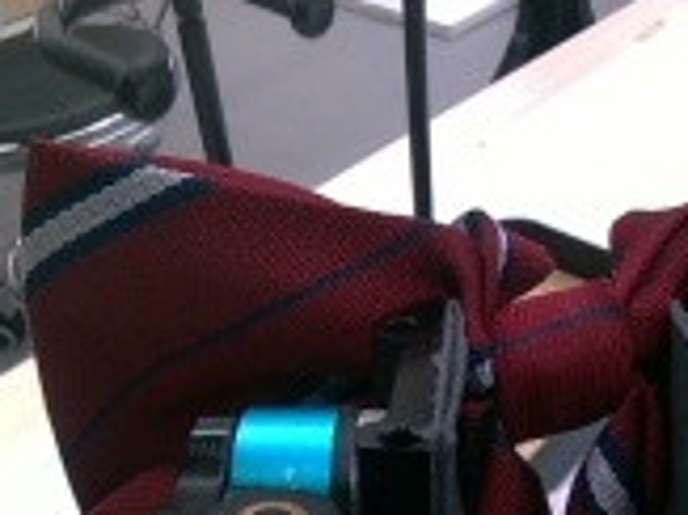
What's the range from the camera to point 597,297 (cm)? 10.0 centimeters.
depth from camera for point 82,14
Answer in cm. 23.0 centimeters.
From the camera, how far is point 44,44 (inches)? 8.4 inches.
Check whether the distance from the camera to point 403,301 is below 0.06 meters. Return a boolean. False
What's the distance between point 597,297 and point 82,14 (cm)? 16.9 centimeters.
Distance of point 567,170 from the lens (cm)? 49.5 centimeters.
